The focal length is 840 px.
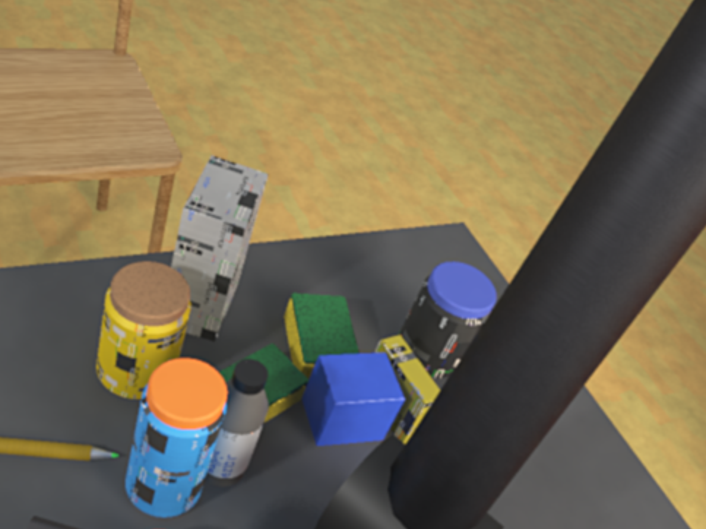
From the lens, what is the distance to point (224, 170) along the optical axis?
0.871 metres

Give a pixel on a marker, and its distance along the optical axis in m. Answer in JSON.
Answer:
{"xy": [40, 449], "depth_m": 0.756}

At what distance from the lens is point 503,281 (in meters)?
1.154

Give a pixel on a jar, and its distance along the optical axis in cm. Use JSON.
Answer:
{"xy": [141, 326], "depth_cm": 76.8}

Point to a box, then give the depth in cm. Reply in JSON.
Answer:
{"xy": [217, 240], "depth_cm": 82.9}

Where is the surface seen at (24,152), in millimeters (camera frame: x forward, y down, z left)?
(1513, -205, 603)

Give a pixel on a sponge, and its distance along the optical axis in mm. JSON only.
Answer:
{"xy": [317, 329], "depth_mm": 929}

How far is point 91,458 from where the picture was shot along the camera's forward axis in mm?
770

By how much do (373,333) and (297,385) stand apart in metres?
0.165

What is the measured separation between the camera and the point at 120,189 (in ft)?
7.261

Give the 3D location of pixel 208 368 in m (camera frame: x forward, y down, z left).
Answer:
(0.703, 0.088, 0.122)

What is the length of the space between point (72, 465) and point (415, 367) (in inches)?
13.95

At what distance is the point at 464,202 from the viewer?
263.3 cm

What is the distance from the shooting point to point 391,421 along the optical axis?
872 millimetres

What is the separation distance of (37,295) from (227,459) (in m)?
0.300

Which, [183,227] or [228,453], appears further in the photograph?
[183,227]

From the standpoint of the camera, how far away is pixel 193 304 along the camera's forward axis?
892 millimetres

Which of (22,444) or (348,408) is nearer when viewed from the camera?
(22,444)

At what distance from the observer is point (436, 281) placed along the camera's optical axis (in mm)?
924

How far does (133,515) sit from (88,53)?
1315mm
